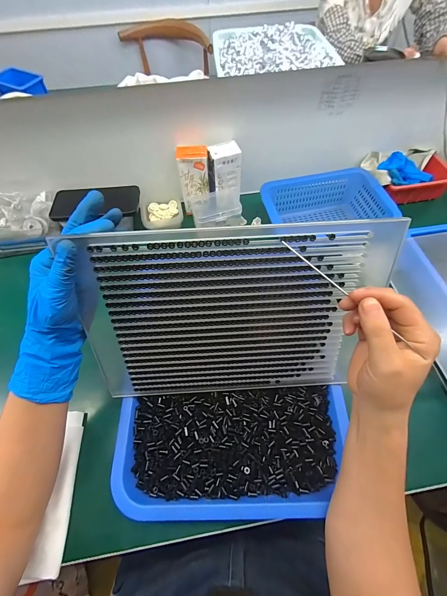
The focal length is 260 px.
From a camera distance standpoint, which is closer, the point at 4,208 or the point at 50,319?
the point at 50,319

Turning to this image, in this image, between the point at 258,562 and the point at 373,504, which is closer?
the point at 373,504

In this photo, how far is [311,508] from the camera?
0.966 ft

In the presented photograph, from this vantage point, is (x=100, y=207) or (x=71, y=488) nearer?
(x=100, y=207)

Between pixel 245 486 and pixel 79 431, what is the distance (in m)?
0.237

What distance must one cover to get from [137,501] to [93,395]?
25.6 centimetres

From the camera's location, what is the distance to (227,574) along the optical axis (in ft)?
1.069

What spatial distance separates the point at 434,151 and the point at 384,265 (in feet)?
1.681

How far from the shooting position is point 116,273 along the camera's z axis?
253 mm

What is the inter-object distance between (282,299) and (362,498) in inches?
8.29

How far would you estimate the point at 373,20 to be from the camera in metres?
0.995

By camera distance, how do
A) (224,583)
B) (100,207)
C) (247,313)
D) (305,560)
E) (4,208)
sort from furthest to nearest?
(4,208)
(305,560)
(224,583)
(247,313)
(100,207)

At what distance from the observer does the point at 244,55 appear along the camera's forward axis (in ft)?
2.164

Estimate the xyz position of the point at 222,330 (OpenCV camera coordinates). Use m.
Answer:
(-0.001, 0.039, 0.300)

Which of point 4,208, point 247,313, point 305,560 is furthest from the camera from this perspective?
point 4,208

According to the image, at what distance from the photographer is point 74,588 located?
2.660ft

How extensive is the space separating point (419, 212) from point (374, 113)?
0.823 feet

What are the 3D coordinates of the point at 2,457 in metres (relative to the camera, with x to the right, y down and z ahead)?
(-0.230, 0.166, 0.267)

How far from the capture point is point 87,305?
0.289 meters

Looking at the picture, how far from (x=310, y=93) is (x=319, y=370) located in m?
0.467

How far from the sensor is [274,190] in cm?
50.7

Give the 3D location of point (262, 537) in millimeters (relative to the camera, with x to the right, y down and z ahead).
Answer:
(60, 364, 389)

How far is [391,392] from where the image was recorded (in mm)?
210
